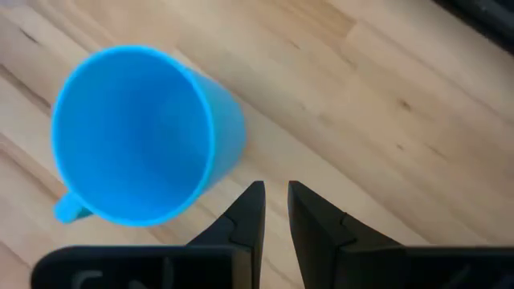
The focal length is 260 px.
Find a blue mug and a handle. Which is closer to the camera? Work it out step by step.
Blue mug: pixel (148, 120), depth: about 18.9 cm
Handle: pixel (70, 211), depth: about 14.9 cm
Comparison: 14.9 < 18.9
Closer: handle
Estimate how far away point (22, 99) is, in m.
0.24
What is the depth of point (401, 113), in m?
0.19
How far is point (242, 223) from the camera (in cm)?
6.9
